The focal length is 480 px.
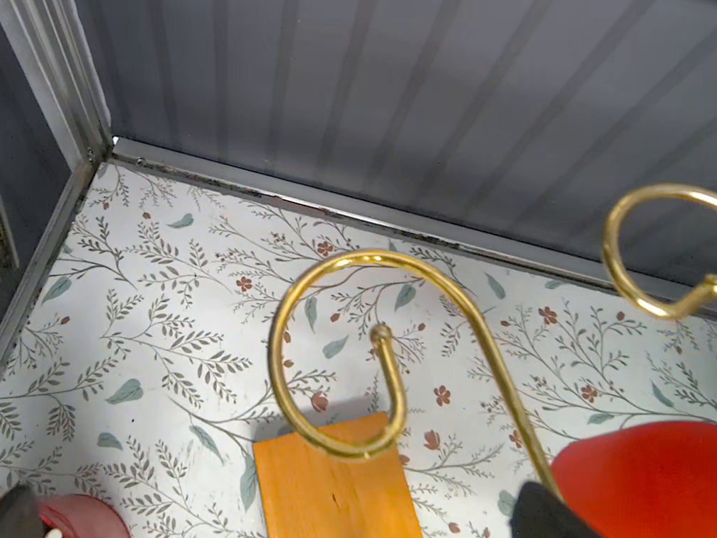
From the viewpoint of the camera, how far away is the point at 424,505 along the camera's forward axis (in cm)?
43.6

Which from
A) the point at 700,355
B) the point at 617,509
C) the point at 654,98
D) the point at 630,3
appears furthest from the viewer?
the point at 700,355

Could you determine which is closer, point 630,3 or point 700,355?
point 630,3

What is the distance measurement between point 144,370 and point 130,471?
0.079m

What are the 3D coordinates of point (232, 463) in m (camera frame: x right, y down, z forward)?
(-0.111, 0.155, 0.405)

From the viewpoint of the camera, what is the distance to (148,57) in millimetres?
414

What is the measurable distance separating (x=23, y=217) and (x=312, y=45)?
0.327m

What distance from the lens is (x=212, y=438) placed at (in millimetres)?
408

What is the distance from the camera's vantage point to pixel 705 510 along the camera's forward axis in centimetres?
21.2

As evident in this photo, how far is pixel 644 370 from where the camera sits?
0.542 metres

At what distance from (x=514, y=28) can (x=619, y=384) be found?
34.5 centimetres

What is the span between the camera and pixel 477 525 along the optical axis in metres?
0.443

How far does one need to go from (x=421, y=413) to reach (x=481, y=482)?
71mm

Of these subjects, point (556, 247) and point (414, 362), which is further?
point (556, 247)

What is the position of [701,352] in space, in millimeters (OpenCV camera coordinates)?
(342, 77, 567)

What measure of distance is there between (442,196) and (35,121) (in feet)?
1.408

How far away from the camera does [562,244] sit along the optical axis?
59.4 centimetres

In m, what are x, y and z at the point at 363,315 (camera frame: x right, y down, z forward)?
(0.000, 0.042, 0.488)

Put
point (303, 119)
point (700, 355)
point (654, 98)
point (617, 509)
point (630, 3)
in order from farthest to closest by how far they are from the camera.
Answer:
point (700, 355) → point (303, 119) → point (654, 98) → point (630, 3) → point (617, 509)

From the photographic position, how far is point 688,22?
0.347m

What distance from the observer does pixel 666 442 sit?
233mm

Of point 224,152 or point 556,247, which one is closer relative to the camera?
point 224,152

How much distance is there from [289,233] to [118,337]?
0.196m
